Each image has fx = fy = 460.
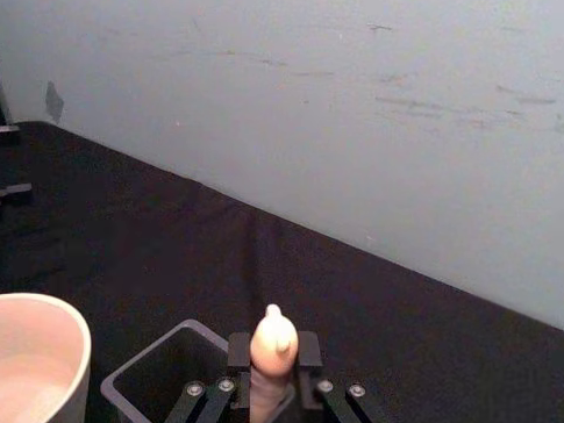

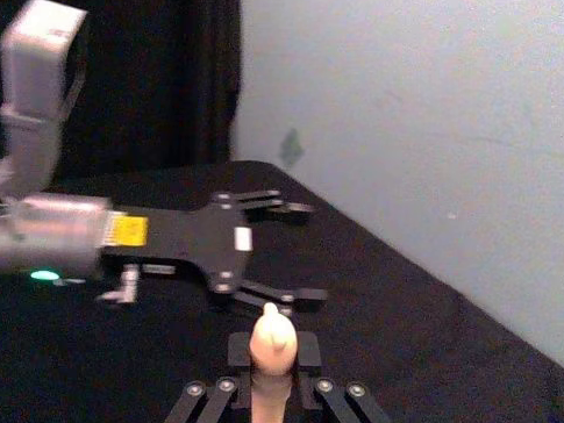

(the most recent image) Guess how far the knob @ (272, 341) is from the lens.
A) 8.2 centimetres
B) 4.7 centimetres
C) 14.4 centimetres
C)
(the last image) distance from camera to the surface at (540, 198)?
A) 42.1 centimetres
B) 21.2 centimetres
A)
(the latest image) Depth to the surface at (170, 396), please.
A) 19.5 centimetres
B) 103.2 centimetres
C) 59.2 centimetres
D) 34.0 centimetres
D)
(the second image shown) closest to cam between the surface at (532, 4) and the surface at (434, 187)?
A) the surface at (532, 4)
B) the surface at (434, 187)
A)
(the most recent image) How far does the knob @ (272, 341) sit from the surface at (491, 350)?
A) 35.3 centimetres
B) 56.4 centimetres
A)
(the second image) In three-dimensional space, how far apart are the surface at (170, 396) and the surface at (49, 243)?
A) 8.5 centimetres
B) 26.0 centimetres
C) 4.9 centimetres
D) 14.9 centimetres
D)
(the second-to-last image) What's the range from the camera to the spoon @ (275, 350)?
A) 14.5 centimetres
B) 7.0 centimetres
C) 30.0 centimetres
A)
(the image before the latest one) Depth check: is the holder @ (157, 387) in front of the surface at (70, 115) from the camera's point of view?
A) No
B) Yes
B)
